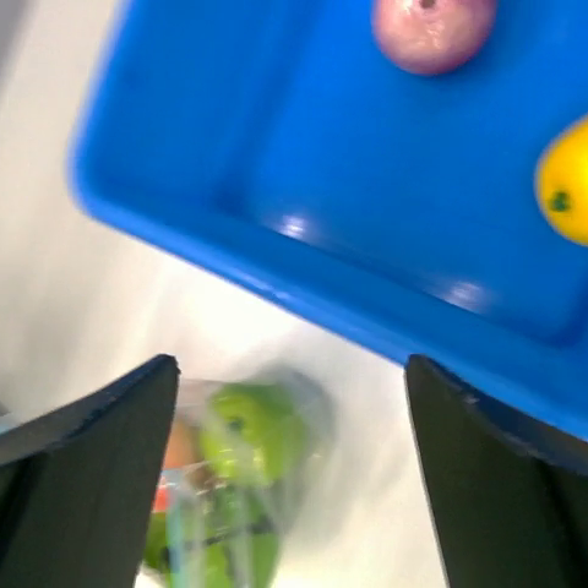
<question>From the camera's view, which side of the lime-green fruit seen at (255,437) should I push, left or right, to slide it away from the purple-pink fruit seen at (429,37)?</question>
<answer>right</answer>
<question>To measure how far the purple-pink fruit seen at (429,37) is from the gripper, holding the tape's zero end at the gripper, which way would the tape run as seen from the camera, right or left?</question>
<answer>right</answer>
